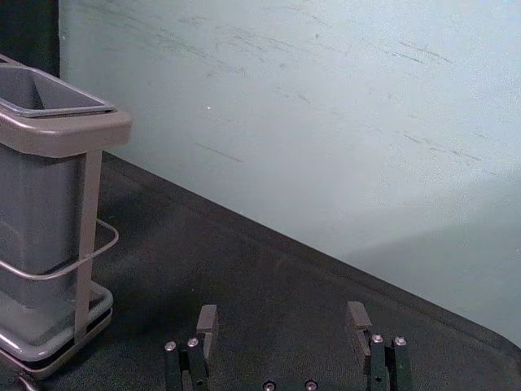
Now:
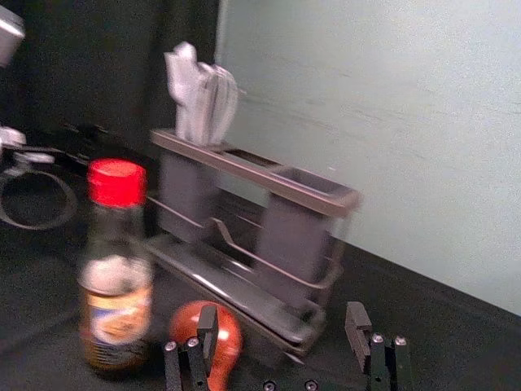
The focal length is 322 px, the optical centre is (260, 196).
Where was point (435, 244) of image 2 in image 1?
[315, 197]
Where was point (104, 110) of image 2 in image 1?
out of view
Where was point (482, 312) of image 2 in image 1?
[342, 277]
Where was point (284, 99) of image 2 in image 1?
[150, 13]
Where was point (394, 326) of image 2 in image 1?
[230, 309]
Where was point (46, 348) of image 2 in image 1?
out of view
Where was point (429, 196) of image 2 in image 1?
[312, 145]
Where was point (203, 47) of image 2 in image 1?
out of view
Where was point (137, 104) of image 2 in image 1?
out of view
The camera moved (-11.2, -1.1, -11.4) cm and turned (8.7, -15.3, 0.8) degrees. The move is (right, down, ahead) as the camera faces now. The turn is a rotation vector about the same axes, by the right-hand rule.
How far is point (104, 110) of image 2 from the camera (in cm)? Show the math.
In image 1: out of view, so can't triangulate
Depth ≈ 84.3 cm
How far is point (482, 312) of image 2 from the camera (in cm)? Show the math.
In image 1: (342, 277)
Lens distortion: small
With the camera's turn undone = (342, 277) rotated by (-8.7, 15.3, -0.8) degrees = (453, 343)
Shift in y = 343 - 312 = 31 px
Pixels from centre = 343 - 196 = 147 px
Depth = (focal length * move down - pixels from centre * move ahead) / shift = (322 * (-1.1) - 147 * (-11.4)) / 31 = (-354.2 - (-1675.8)) / 31 = 1321.6 / 31 = 42.6 cm
